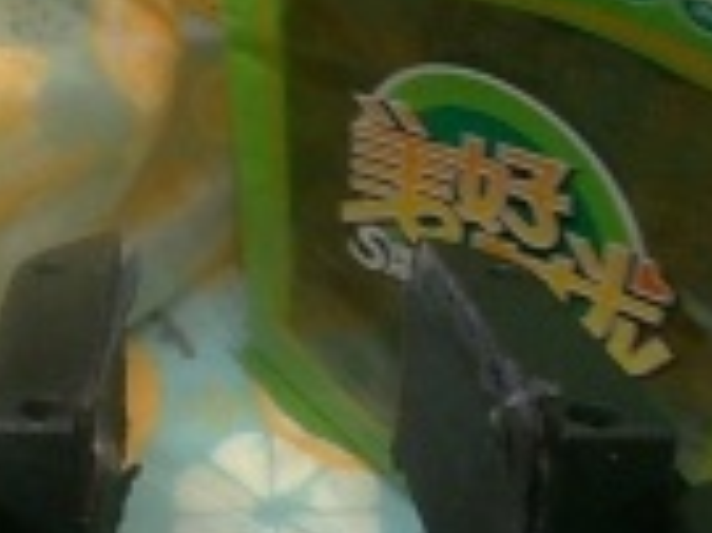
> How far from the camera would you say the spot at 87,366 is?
7.9 cm
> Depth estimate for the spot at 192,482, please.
23.0 cm
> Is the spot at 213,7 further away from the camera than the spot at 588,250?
yep
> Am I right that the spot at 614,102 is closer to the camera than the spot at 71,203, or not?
yep
